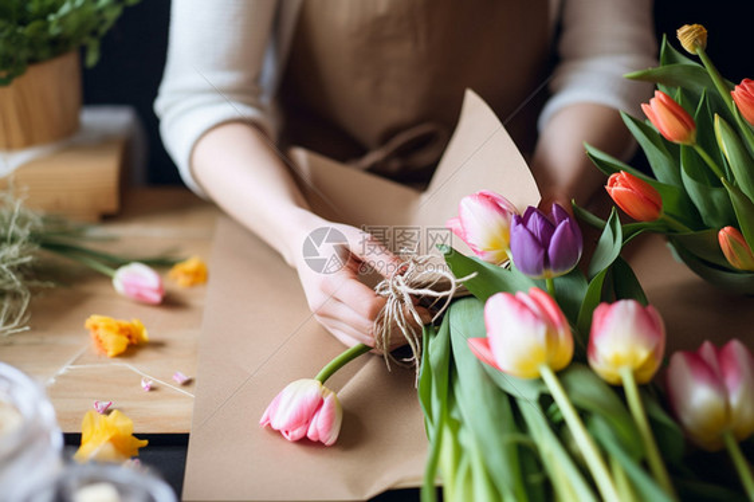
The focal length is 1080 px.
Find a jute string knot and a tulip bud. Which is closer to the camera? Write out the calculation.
Jute string knot: at (407, 301), depth ≈ 72.2 cm
Tulip bud: at (523, 334), depth ≈ 61.5 cm
Depths: 61.5 < 72.2
Closer to the camera: tulip bud
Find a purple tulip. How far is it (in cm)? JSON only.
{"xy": [545, 242], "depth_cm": 67.3}
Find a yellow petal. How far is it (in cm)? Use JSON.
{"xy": [108, 438], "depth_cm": 70.1}
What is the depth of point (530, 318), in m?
0.614
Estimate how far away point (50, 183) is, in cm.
100.5
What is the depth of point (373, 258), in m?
0.760
